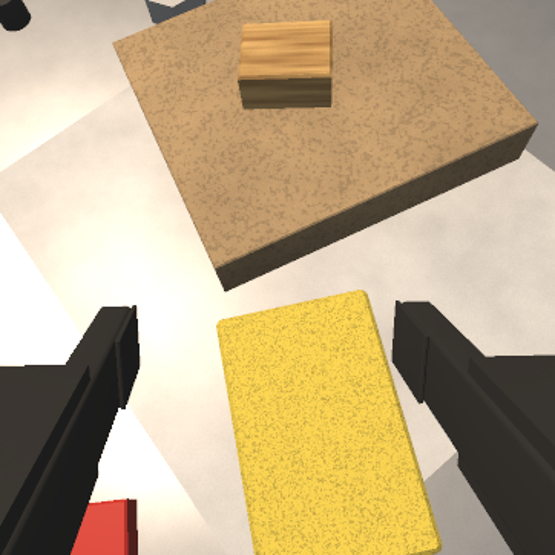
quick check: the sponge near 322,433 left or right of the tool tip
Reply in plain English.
To reach the sponge near 322,433, the hand has to go right.
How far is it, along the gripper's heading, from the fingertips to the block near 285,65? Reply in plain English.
The axial distance from the jaws to the block near 285,65 is 14.8 cm.
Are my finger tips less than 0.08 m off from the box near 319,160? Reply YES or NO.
NO.
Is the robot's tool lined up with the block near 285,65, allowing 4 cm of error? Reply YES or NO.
NO.
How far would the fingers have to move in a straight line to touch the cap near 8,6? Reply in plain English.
The distance from the fingertips to the cap near 8,6 is 34.5 cm.
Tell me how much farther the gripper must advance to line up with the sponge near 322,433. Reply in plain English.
Ignoring sideways offset, the sponge near 322,433 is ahead of the fingertips along the gripper's pointing direction by 5.8 cm.
